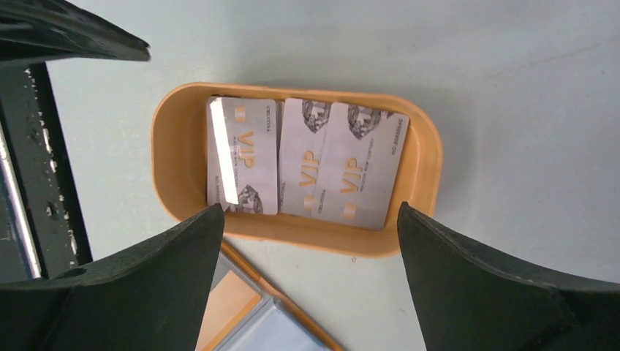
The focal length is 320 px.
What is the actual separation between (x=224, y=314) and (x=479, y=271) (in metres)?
0.24

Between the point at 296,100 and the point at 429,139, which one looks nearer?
the point at 429,139

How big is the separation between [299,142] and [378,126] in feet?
0.19

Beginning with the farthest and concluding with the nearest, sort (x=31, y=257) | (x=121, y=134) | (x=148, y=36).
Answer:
(x=31, y=257), (x=121, y=134), (x=148, y=36)

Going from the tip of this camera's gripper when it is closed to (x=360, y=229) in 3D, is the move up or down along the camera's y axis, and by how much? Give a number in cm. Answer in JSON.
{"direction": "down", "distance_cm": 2.3}

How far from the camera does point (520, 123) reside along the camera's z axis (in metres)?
0.21

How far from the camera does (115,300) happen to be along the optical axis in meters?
0.07

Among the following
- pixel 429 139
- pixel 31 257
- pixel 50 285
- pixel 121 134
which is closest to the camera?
pixel 50 285

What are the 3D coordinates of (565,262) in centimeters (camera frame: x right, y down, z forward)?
(18.0, 6.2, 22.2)

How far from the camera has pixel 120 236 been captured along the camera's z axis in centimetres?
28.7

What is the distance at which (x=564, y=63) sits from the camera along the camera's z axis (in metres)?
0.20

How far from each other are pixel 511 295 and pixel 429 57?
18.5 centimetres

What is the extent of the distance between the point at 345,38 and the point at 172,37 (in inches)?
5.23

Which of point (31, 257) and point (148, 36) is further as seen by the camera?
point (31, 257)

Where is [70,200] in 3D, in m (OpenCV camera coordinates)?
(-0.225, 0.023, 0.290)

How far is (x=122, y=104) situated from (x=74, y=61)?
0.06 meters

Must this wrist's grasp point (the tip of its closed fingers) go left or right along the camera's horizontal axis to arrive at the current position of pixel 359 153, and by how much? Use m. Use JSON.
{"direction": "right", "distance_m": 0.035}

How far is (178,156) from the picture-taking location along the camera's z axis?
239 mm

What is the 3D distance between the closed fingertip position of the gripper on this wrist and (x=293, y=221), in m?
0.09

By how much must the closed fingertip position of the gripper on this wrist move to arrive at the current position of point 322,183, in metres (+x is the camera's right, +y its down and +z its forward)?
(0.008, -0.011, 0.082)

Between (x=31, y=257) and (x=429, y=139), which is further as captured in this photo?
(x=31, y=257)

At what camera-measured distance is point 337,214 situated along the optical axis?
0.23m

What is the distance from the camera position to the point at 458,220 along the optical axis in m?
0.23

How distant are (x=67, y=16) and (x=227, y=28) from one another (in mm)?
136

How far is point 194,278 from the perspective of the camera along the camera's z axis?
0.365 feet

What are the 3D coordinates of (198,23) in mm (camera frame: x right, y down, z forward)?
(-86, -114, 236)

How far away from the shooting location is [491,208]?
0.22 m
